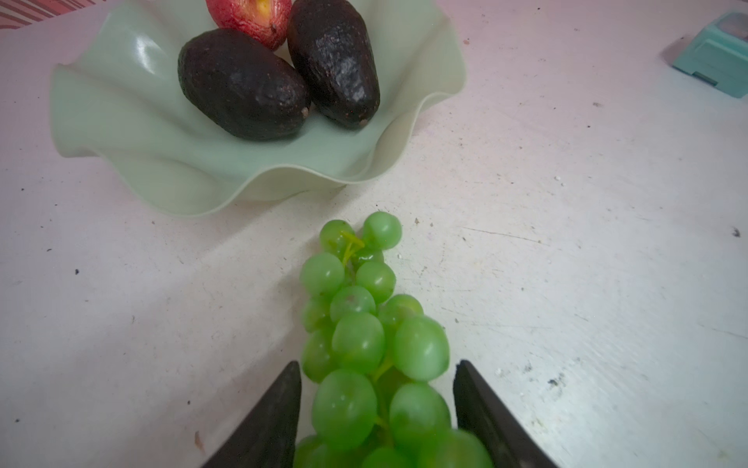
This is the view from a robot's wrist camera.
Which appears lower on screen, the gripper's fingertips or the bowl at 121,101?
the gripper's fingertips
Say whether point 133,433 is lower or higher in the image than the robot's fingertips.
lower
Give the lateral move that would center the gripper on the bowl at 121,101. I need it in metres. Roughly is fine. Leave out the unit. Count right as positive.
-0.15
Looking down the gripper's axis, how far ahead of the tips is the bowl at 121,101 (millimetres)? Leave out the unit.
109
